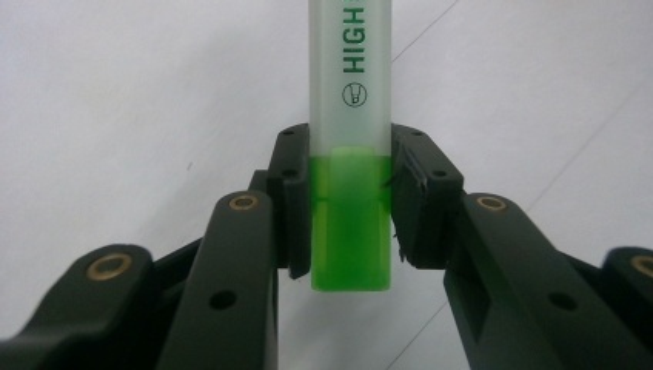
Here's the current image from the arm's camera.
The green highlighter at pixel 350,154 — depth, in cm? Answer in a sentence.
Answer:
Seen from the camera, the green highlighter at pixel 350,154 lies at a depth of 8.9 centimeters.
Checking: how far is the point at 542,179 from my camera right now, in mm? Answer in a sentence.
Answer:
Relative to the camera, the point at 542,179 sits at a depth of 150 millimeters.
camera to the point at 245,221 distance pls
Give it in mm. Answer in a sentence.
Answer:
Looking through the camera, the point at 245,221 is about 72 millimeters away.
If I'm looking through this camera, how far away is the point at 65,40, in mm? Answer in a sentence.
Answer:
From the viewpoint of this photo, the point at 65,40 is 171 millimeters away.
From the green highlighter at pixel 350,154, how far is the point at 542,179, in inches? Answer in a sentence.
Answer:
The vector from the green highlighter at pixel 350,154 to the point at 542,179 has a length of 4.3 inches.
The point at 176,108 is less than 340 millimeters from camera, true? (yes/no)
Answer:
yes
